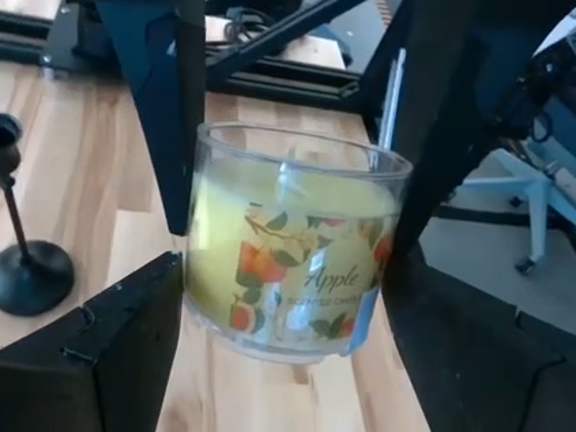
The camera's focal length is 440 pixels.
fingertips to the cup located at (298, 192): 32 millimetres
